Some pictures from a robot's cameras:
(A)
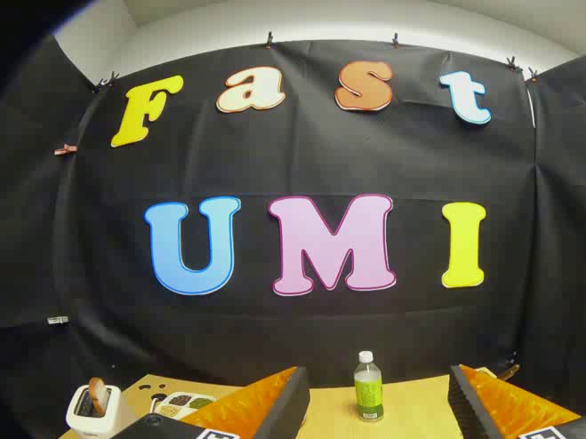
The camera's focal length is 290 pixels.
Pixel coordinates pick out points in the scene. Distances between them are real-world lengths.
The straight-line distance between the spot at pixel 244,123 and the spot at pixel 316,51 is 0.474 m.
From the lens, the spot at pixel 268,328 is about 0.834 m away.
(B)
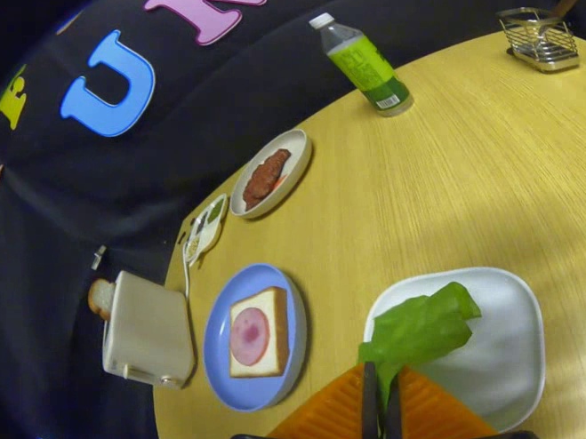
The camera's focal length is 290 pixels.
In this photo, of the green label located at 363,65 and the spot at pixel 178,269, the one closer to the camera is the green label located at 363,65.
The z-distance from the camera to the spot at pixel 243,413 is 0.299 m.
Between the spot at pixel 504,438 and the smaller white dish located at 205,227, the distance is 0.677 m.
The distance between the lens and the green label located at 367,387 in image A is 0.515 m.
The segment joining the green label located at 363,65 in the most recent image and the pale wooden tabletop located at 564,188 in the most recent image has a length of 0.306 m.
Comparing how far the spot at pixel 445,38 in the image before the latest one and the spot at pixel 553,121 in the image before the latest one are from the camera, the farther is the spot at pixel 445,38 in the image before the latest one.
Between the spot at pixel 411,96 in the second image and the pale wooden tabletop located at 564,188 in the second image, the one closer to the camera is the pale wooden tabletop located at 564,188 in the second image.
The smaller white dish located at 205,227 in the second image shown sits 0.665 m from the camera.
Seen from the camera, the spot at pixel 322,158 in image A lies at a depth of 0.929 m.
